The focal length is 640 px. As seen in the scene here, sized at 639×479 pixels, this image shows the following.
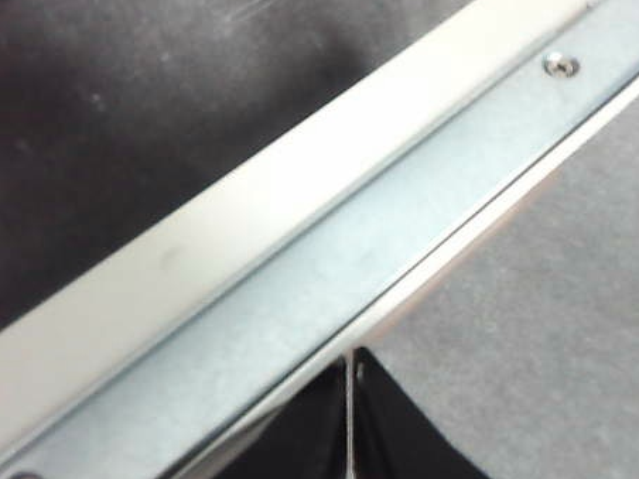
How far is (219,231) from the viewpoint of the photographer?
5.08 inches

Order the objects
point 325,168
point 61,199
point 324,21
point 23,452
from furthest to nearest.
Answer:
1. point 324,21
2. point 61,199
3. point 325,168
4. point 23,452

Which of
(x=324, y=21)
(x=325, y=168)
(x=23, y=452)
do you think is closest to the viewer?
(x=23, y=452)

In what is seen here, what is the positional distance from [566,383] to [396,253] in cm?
13.2

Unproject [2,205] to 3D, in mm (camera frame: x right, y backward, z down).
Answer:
(-85, -178, -9)

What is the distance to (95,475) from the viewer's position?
109 mm

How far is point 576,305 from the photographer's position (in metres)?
0.230

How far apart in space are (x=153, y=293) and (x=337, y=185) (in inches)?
1.64

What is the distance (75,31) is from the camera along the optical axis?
203mm

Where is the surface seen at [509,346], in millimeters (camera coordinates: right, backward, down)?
(66, -222, 37)

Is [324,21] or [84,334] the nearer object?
[84,334]

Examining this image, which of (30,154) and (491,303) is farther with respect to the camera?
(491,303)

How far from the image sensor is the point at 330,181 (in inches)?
5.19

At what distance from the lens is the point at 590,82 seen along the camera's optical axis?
13.7 cm

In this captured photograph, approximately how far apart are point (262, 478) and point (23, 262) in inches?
4.63

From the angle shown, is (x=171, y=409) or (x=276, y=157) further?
(x=276, y=157)

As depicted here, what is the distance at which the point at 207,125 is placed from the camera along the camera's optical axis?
7.60 inches

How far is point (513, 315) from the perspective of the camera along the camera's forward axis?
0.736 ft

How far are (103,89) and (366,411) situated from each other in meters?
0.142

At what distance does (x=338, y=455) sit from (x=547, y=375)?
144 millimetres

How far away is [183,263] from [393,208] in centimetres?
4.3

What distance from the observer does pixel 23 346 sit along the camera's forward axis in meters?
0.122

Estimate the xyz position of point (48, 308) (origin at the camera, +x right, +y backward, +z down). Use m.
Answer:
(-0.051, -0.125, 0.013)
